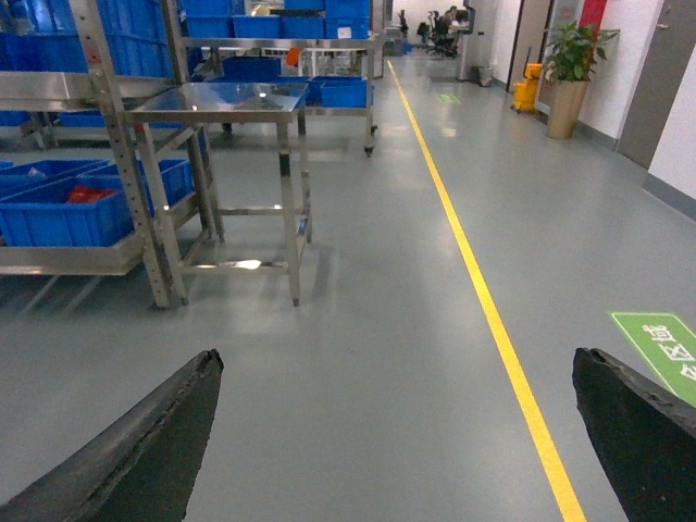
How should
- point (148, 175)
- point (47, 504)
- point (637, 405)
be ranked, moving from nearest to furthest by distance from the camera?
point (47, 504) < point (637, 405) < point (148, 175)

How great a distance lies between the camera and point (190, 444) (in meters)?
0.084

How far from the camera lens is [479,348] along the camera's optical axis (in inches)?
62.91

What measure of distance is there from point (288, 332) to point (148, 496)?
1629 millimetres

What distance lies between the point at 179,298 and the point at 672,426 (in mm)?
1892

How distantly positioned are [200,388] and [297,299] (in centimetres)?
173.8

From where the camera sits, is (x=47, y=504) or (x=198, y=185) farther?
(x=198, y=185)

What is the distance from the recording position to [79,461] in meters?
0.066

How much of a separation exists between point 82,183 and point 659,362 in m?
2.361

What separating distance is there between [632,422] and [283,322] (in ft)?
5.517

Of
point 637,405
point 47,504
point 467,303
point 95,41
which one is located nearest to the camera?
point 47,504

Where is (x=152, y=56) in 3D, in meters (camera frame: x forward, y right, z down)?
(1.797, -0.840, -0.890)

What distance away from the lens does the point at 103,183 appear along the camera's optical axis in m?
1.846

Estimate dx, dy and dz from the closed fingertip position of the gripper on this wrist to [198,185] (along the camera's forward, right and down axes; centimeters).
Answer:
(204.1, -78.2, -44.3)

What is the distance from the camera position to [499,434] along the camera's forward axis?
1272mm

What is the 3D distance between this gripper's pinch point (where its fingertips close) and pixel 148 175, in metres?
1.635

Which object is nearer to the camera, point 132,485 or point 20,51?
point 132,485

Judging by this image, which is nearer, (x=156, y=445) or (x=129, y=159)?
(x=156, y=445)

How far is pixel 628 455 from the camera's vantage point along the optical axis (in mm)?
84

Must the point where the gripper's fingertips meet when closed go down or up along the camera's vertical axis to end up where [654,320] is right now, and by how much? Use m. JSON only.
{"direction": "down", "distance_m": 0.175}

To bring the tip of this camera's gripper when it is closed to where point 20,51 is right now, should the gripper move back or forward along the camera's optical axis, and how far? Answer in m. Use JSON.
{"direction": "forward", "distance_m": 1.580}

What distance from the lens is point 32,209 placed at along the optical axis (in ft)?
4.672

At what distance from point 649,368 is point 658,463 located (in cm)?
175.4

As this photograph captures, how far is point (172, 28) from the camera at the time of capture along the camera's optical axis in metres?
1.808

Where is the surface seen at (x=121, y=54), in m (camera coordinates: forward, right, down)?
(1.602, -0.865, -0.798)

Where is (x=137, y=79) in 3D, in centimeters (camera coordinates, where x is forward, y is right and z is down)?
(160.9, -80.8, -70.8)

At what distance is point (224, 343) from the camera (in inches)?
63.51
